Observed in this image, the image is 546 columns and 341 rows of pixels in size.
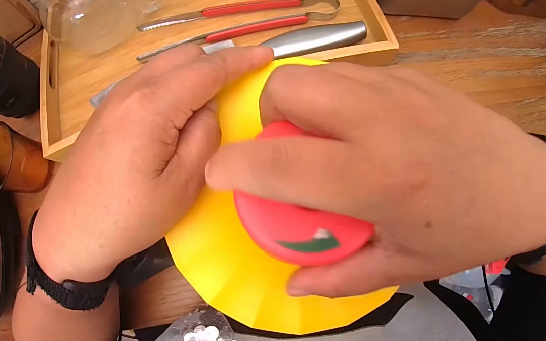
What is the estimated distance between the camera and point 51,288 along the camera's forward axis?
0.423 ft

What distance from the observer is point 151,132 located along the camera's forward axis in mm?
116

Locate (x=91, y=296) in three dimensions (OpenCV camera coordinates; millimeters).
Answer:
(-100, 67, 139)

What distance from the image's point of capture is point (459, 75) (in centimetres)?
30.9

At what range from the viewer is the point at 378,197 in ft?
0.298

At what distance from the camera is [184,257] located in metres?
0.155

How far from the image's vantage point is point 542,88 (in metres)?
0.306

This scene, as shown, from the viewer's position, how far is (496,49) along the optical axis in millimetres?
315

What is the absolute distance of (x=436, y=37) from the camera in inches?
12.48

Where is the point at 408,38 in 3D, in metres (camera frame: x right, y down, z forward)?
(0.156, -0.158, 0.317)

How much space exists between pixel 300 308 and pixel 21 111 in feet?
1.209

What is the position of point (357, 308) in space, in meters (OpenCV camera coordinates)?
(0.045, 0.072, 0.149)

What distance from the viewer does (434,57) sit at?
1.025ft
